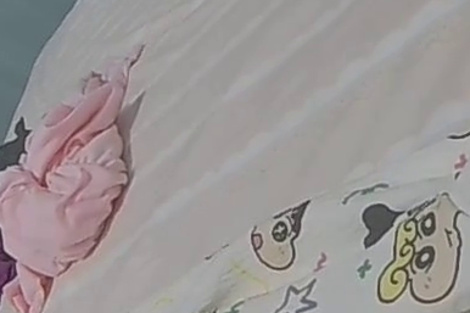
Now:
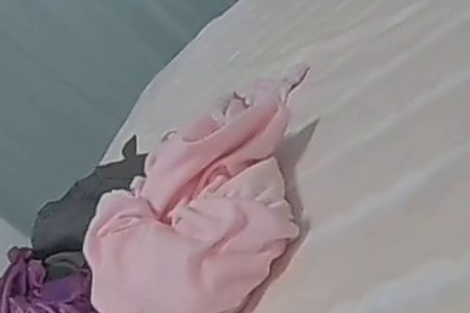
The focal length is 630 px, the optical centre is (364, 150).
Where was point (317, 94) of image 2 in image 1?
[146, 70]
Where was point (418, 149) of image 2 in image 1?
[188, 115]
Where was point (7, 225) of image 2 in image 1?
out of view
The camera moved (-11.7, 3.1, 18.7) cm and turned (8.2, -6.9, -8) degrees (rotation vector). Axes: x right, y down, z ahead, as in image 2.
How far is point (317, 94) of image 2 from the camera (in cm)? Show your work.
In image 1: (146, 70)
Lens distortion: too large to triangulate
Depth by eye ≈ 55.9 cm
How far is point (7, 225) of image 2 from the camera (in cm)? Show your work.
In image 1: out of view, so can't triangulate
Depth by eye ≈ 235.4 cm
